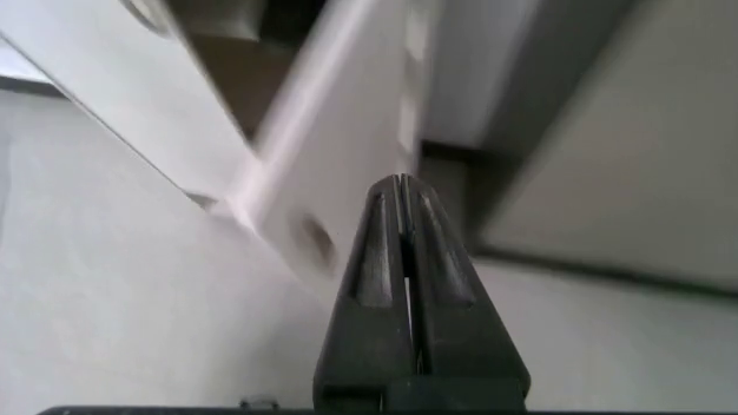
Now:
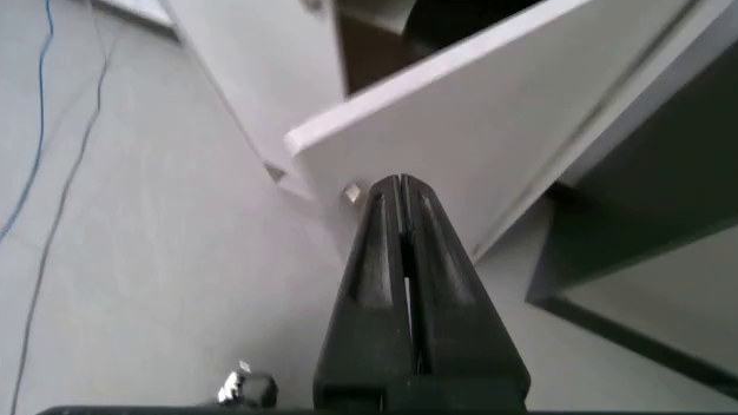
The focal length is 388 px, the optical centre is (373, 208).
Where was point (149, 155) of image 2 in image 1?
[69, 213]
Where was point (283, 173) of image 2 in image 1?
[213, 201]
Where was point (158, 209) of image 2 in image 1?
[91, 264]
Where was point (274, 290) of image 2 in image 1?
[227, 313]
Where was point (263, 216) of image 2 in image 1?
[200, 245]
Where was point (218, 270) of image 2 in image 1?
[167, 308]
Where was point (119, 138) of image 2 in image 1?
[33, 204]
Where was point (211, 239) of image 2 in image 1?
[153, 280]
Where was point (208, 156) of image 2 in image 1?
[131, 200]
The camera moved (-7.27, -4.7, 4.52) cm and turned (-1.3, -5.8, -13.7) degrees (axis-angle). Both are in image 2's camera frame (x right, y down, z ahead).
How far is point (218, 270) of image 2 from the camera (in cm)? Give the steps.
In image 1: (167, 308)
Lens distortion: small
With the camera's turn undone = (167, 308) rotated by (1.3, 5.8, 13.7) degrees = (200, 250)
Parallax in y = 250 - 270 = -20 px
Pixels from centre = 250 - 208 = 42 px
Depth = (focal length · move down - pixels from centre · move ahead) / parallax = (388 · (-4.7) - 42 · 4.52) / (-20) = (-1823.6 - 189.84) / (-20) = -2013.44 / (-20) = 100.7 cm
